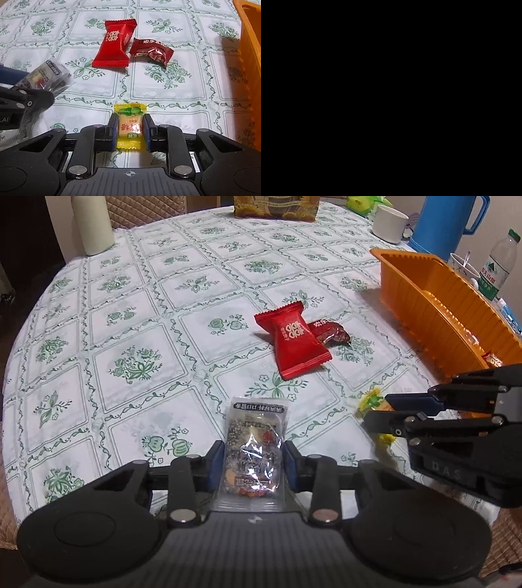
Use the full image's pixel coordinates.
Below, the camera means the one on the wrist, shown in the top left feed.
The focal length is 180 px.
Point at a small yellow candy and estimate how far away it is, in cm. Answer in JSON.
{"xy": [130, 125], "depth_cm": 13.8}
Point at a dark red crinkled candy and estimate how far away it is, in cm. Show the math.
Position in the image: (152, 51)
Edge pixels: (132, 44), (171, 57)
Size in the image = √((171 − 132)² + (57 − 44)²) = 41 px
True size ≈ 5.1 cm
Depth = focal length × true size ÷ size in the image = 180 × 5.1 ÷ 41 = 22.4 cm
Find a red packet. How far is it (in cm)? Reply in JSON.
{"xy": [115, 45], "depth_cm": 20.3}
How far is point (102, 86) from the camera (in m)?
0.198
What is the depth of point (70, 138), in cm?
8.4
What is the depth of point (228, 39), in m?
0.242
